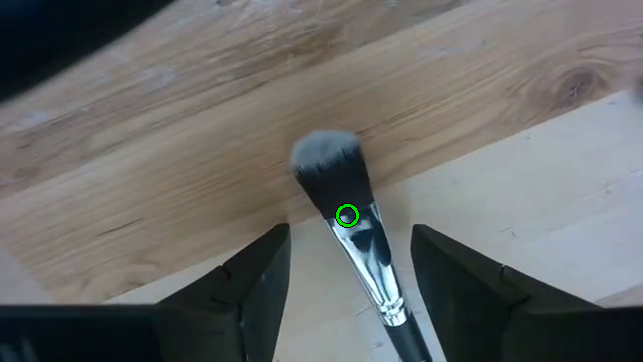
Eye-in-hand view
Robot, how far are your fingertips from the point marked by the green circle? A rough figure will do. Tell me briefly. 1 centimetre away.
